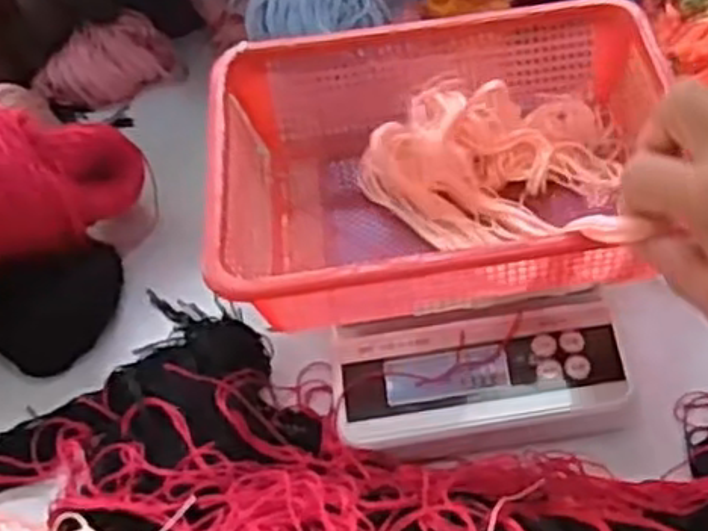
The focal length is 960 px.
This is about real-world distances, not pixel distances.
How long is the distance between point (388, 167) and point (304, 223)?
0.06 m

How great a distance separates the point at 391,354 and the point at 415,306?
30 millimetres

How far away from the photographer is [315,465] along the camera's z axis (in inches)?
18.10

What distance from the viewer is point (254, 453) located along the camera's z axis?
0.46m

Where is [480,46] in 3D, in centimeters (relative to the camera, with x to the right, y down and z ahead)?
(8.2, -13.9, 60.2)

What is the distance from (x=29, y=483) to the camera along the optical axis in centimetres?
52.1

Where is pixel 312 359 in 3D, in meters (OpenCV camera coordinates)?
(-0.021, 0.052, 0.538)

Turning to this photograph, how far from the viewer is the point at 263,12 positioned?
601 millimetres

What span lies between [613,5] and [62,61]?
0.39m

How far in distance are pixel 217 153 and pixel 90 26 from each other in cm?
26.2

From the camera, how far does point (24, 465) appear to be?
516 mm

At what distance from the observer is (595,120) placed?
56.3 cm

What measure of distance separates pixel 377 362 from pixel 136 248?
0.640ft

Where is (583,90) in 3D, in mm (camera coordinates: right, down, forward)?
(143, -109, 581)

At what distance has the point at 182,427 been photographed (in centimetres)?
46.8

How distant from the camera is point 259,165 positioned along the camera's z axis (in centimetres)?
57.1

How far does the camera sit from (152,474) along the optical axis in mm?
456

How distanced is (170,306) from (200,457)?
0.474 ft
